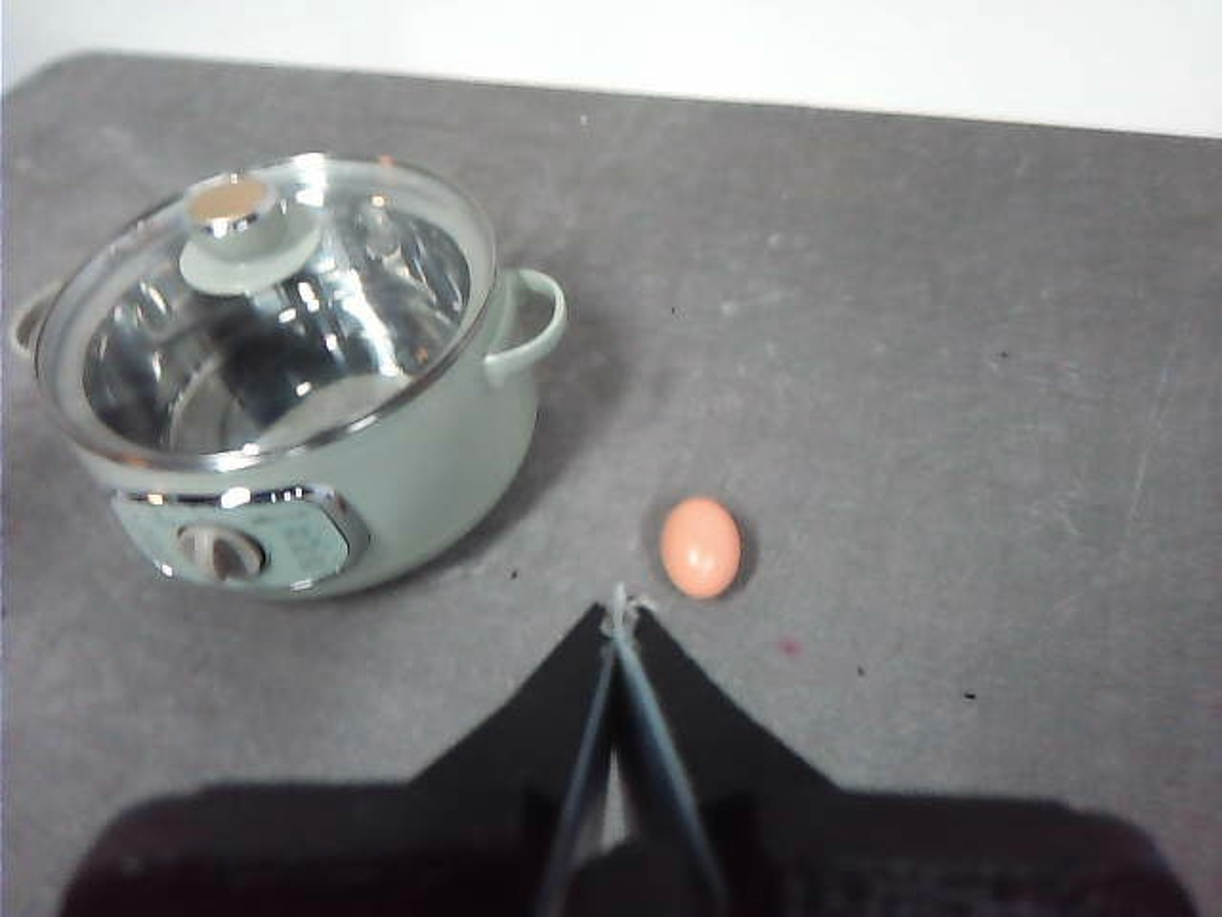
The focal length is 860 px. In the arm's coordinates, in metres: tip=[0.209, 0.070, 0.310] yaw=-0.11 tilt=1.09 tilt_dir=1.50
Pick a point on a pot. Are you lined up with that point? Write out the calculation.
Pot: at (411, 469)
Going straight down, the gripper lands: below the picture
Offset right in the picture ≈ -0.117 m
Offset up in the picture ≈ 0.203 m
Picture right, in the arm's axes = (cos(yaw), sin(yaw)) = (cos(-0.11), sin(-0.11)) = (0.994, -0.110)
Picture up, in the arm's axes = (-sin(yaw), cos(yaw)) = (0.110, 0.994)
Move = offset right × picture right + offset up × picture up = -0.117 × (0.994, -0.110) + 0.203 × (0.110, 0.994) = (-0.094, 0.215) m
Target = tip + move = (0.209, 0.070) + (-0.094, 0.215) = (0.115, 0.285) m
Distance to move = √((-0.094)² + 0.215²) = 0.235 m
Lined up (within 0.02 m)? 0.235 ≥ 0.02, so no
